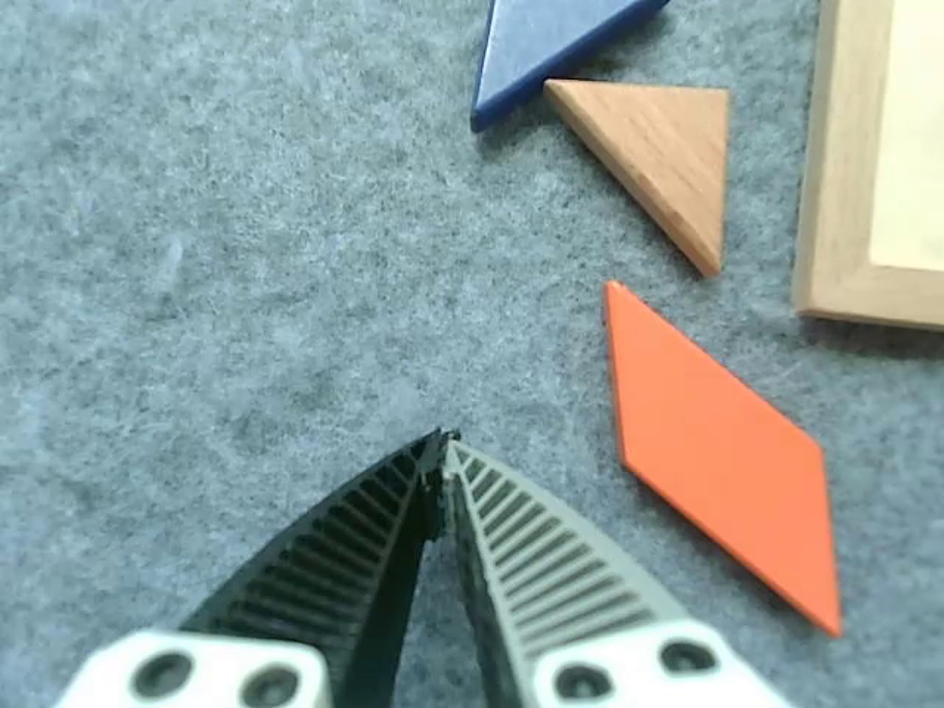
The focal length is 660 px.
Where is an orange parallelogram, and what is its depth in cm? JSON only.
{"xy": [719, 460], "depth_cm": 12.0}
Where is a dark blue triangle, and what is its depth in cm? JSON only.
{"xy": [553, 44], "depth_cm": 12.5}
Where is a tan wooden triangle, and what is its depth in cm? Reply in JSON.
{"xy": [660, 154], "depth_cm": 12.3}
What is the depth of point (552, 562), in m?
0.09
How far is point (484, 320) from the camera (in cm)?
13.3
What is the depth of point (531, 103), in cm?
13.5
